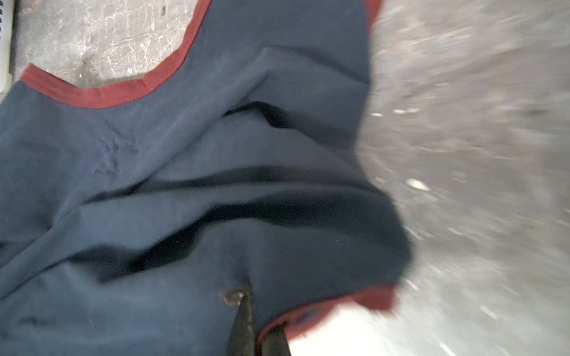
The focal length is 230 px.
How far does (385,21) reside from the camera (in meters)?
0.169

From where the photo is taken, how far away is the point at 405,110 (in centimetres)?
16.1

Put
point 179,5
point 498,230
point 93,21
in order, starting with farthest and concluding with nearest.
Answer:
point 93,21
point 179,5
point 498,230

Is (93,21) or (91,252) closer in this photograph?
(91,252)

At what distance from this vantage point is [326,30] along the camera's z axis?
16.4 centimetres

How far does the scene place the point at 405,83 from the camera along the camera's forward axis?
16.3 centimetres

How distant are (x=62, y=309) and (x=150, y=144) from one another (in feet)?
0.428

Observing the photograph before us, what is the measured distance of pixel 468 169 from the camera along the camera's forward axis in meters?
0.152

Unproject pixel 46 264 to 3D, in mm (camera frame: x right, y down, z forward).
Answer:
(-180, 62, 153)

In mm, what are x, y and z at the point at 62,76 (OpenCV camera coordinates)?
(-258, -110, 235)

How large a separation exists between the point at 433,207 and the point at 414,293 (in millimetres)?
51

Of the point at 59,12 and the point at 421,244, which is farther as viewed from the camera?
the point at 59,12

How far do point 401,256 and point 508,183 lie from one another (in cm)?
7.2

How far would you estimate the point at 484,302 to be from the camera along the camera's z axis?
145 mm

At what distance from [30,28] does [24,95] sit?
180mm

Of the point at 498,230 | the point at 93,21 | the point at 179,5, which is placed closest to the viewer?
the point at 498,230

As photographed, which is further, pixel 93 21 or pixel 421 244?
pixel 93 21

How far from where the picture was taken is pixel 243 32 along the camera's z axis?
164 millimetres

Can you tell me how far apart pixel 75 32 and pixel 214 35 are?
0.207 m

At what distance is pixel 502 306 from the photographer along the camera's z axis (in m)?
0.143

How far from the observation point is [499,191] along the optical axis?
0.485 ft

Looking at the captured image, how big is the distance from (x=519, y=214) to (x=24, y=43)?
51.5 centimetres

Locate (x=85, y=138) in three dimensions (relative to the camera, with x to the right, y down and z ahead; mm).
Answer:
(-171, -32, 176)
